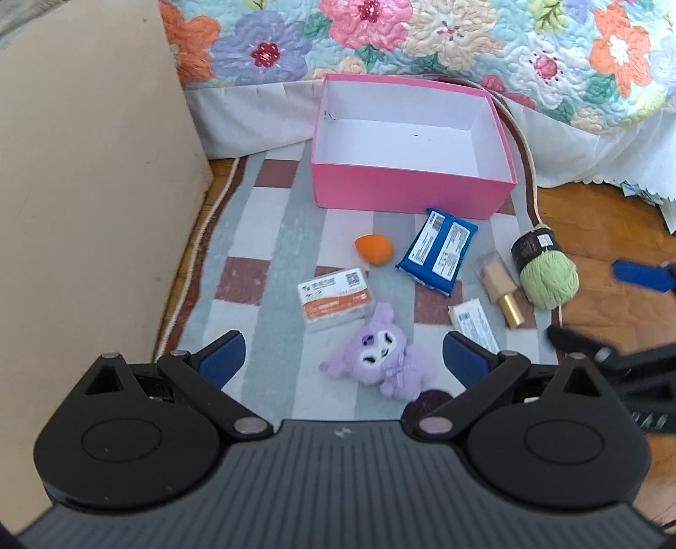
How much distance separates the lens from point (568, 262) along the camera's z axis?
34.5 cm

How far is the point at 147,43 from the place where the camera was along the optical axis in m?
0.275

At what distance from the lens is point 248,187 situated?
49.9 cm

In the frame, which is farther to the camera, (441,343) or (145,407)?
(441,343)

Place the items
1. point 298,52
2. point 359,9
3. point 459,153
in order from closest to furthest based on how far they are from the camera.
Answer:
point 359,9, point 298,52, point 459,153

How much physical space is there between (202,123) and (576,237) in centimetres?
70.3

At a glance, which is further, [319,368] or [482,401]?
[319,368]

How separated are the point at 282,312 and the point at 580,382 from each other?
0.361 m

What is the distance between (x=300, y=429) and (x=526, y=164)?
0.599 m

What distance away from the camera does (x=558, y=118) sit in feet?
1.345

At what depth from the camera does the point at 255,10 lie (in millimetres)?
343

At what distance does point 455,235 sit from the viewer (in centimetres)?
43.7

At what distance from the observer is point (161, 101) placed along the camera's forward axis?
34.0 cm

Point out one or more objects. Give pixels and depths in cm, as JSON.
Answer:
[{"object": "blue packet", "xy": [437, 256], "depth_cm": 42.2}, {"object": "white tube box", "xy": [475, 323], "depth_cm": 38.5}, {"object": "empty pink box", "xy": [412, 188], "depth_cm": 41.6}, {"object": "beige-and-gold bottle", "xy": [503, 294], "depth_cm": 38.9}, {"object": "wooden floor", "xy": [600, 224], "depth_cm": 48.7}, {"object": "beige board", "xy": [85, 190], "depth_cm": 27.5}]

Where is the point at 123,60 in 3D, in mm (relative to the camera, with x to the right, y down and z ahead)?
(-270, -258, 260)

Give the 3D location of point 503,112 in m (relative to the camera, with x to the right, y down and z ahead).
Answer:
(0.290, -0.273, 0.458)

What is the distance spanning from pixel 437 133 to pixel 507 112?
13.8cm

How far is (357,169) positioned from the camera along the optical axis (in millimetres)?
384
